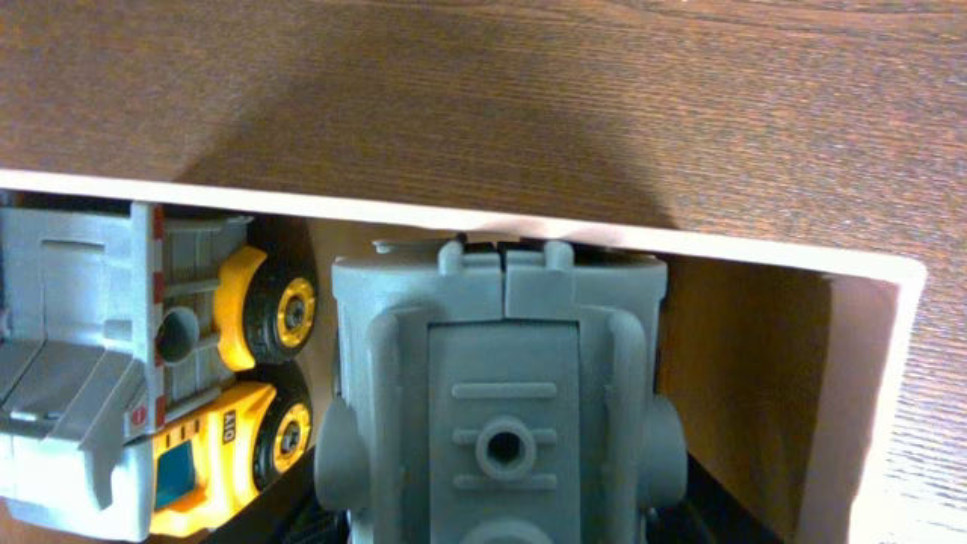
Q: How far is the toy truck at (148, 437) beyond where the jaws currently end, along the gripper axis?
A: 1.4 cm
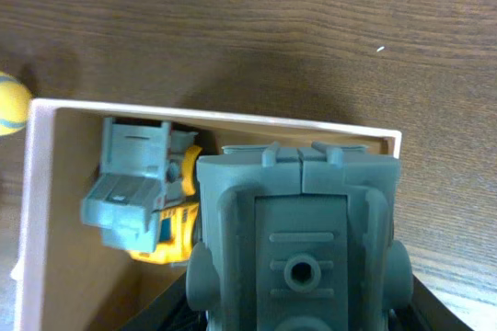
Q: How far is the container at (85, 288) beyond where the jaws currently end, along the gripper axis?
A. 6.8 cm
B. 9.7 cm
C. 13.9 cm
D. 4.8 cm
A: A.
